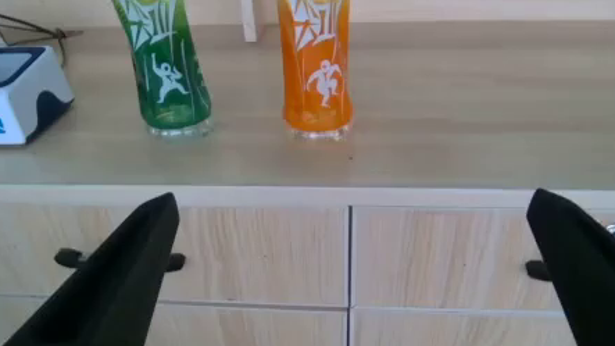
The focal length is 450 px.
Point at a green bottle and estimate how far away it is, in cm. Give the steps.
Pixel: (165, 59)
Edges: (132, 59), (194, 45)
Size in pixels = √((194 - 132)² + (59 - 45)²) = 64 px
True size ≈ 5.6 cm
Depth = focal length · true size / size in pixels = 450 · 5.6 / 64 = 39.4 cm
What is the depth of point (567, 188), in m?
0.376
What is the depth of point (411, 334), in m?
0.433
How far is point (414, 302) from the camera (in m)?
0.410
